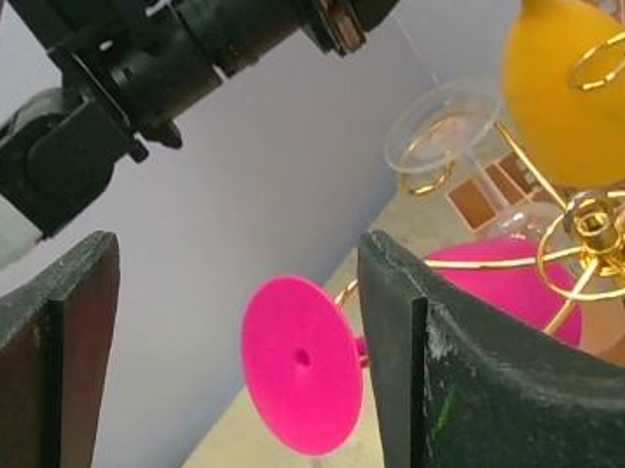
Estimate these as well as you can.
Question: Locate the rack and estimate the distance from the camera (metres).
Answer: 610,236, 0.263 m

